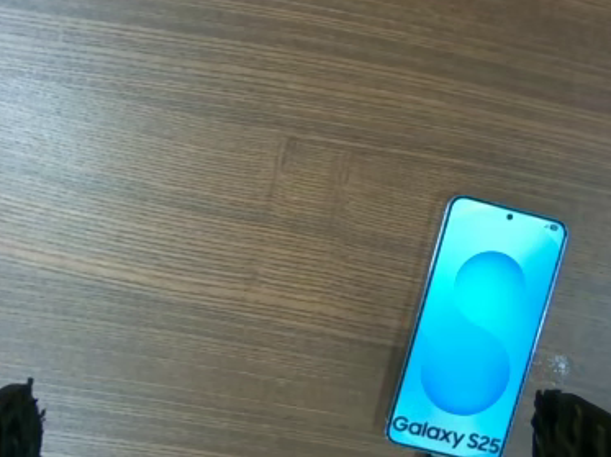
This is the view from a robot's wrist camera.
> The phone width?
The width across the phone works out to 70 millimetres.
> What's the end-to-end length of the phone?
In the real world, the longest dimension of the phone is about 145 millimetres.
